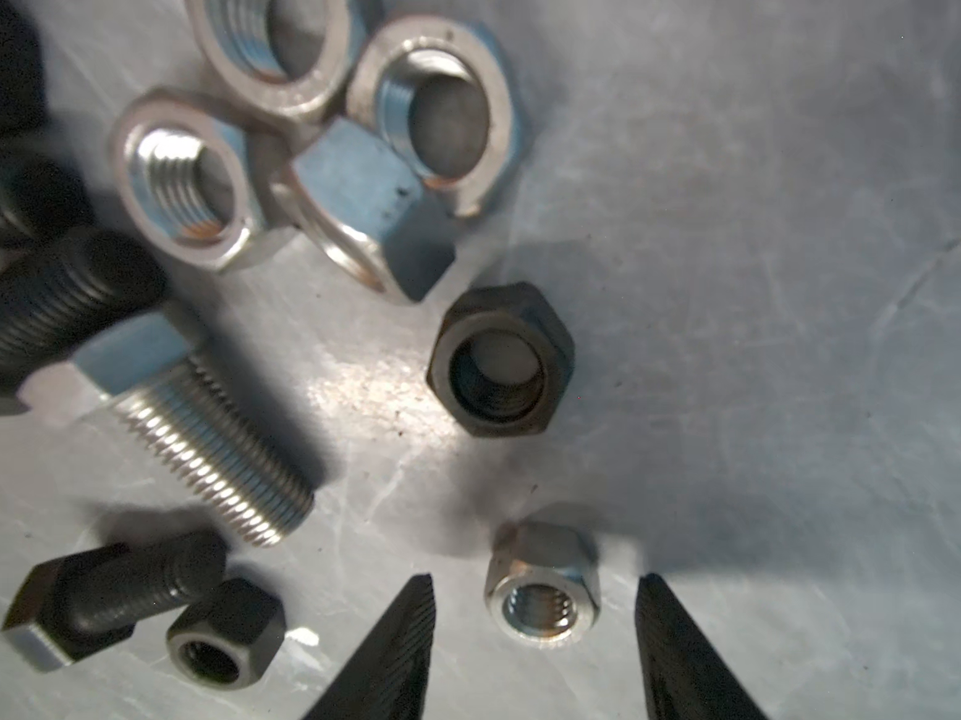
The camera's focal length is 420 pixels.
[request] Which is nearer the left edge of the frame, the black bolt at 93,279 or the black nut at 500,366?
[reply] the black bolt
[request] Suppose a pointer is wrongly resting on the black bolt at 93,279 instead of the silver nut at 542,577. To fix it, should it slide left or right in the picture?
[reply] right
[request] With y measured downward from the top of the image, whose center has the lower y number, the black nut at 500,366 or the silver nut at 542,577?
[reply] the black nut
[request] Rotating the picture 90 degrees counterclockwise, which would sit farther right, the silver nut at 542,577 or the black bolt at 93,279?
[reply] the silver nut
